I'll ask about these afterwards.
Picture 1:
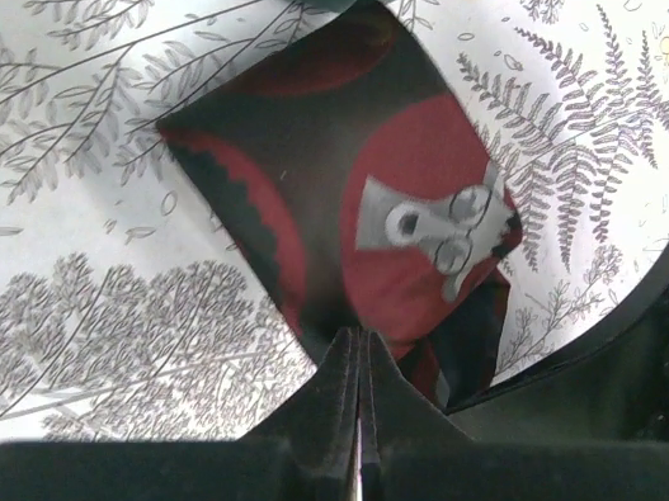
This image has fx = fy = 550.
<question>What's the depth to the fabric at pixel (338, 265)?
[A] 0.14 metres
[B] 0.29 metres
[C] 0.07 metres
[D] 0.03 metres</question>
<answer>A</answer>
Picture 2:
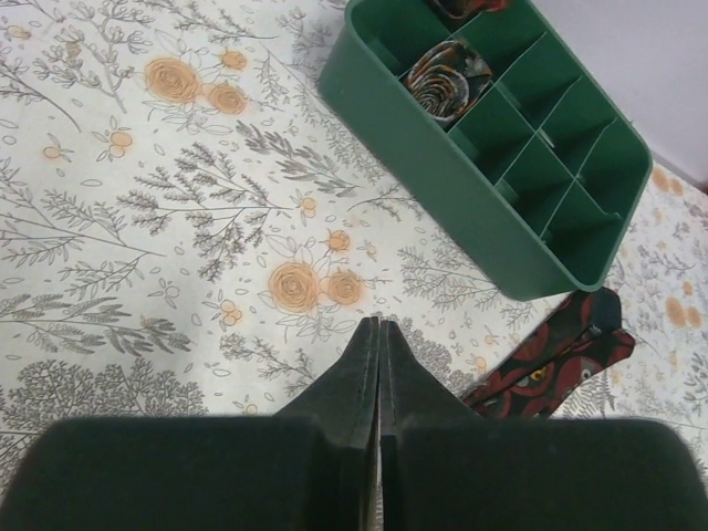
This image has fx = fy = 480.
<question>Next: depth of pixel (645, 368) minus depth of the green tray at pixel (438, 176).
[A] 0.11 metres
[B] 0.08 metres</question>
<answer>A</answer>
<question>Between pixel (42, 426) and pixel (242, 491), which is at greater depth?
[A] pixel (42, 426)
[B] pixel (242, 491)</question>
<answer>A</answer>
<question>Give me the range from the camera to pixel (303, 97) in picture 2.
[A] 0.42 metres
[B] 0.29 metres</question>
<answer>A</answer>
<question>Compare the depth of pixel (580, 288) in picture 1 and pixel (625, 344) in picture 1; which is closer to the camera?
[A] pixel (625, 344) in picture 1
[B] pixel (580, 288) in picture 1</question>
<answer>A</answer>
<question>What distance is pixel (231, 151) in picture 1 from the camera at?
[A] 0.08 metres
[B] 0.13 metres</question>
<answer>B</answer>
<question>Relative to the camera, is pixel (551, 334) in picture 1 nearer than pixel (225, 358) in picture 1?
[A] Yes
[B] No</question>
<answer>B</answer>
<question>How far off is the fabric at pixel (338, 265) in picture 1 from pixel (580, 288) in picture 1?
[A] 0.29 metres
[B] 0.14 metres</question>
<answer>B</answer>
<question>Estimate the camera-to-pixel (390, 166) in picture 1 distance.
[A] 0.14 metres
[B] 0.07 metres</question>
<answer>A</answer>
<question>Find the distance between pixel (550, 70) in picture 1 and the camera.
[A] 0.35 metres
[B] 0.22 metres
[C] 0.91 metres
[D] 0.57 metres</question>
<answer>B</answer>
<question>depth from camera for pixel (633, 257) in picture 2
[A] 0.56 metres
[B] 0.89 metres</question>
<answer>A</answer>
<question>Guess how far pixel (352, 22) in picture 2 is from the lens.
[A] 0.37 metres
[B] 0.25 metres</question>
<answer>A</answer>
